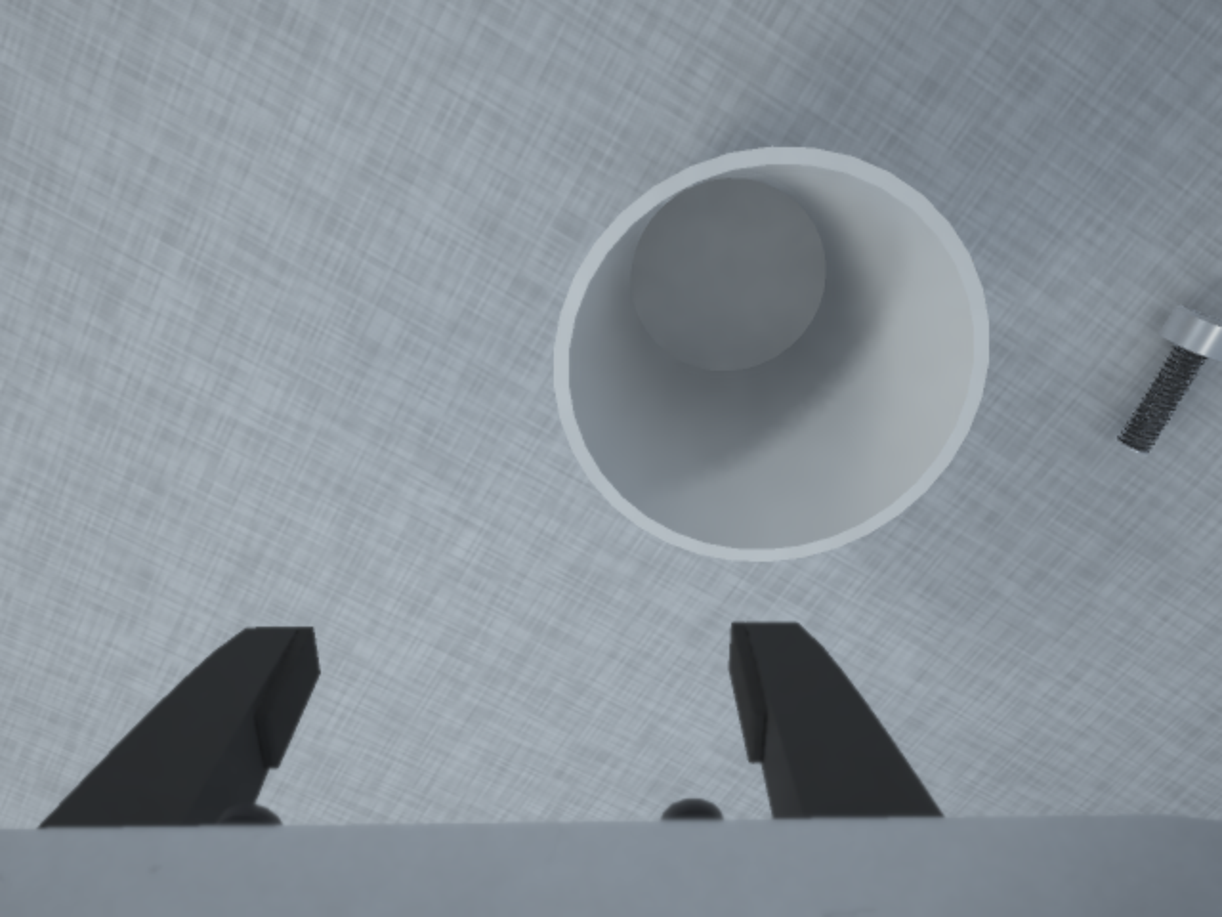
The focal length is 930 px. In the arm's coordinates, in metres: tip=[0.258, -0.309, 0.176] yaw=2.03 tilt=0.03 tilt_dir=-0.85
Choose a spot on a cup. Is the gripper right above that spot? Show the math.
Cup: pixel (772, 354)
Where the gripper would land: (579, 317)
Offset right in the image ≈ 0.055 m
Offset up in the image ≈ -0.010 m
Image right, in the arm's axes = (cos(yaw), sin(yaw)) = (cos(2.03), sin(2.03)) = (-0.443, 0.896)
Image up, in the arm's axes = (-sin(yaw), cos(yaw)) = (-0.896, -0.443)
Move = offset right × image right + offset up × image up = 0.055 × (-0.443, 0.896) + (-0.010) × (-0.896, -0.443) = (-0.015, 0.054) m
New position = tip + move = (0.258, -0.309) + (-0.015, 0.054) = (0.243, -0.255) m
Distance to move = √((-0.015)² + 0.054²) = 0.056 m
Lined up (within 0.02 m)? 0.056 ≥ 0.02, so no
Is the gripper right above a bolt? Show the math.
Bolt: pixel (1173, 375)
Where the gripper would land: (579, 317)
Offset right in the image ≈ 0.166 m
Offset up in the image ≈ -0.013 m
Image right, in the arm's axes = (cos(yaw), sin(yaw)) = (cos(2.03), sin(2.03)) = (-0.443, 0.896)
Image up, in the arm's axes = (-sin(yaw), cos(yaw)) = (-0.896, -0.443)
Move = offset right × image right + offset up × image up = 0.166 × (-0.443, 0.896) + (-0.013) × (-0.896, -0.443) = (-0.062, 0.154) m
New position = tip + move = (0.258, -0.309) + (-0.062, 0.154) = (0.196, -0.155) m
Distance to move = √((-0.062)² + 0.154²) = 0.166 m
Lined up (within 0.02 m)? 0.166 ≥ 0.02, so no
